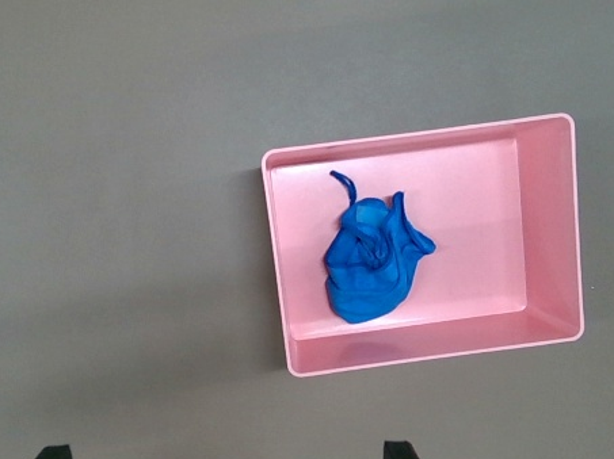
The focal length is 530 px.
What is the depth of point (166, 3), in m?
0.595
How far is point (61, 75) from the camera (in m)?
0.606
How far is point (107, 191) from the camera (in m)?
0.625
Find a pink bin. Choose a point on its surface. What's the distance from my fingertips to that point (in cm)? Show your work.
Where the fingertips would meet: pixel (229, 452), depth: about 16.4 cm
Pink bin: pixel (491, 188), depth: about 62.8 cm
Ahead = object depth - fingertip depth = 62.8 - 16.4 = 46.4 cm
Right of the fingertips: about 28.4 cm
Down from the fingertips: about -14.8 cm
Distance = sqrt(ahead^2 + right^2 + down^2) = sqrt(46.4^2 + 28.4^2 + (-14.8)^2) = 56.4 cm
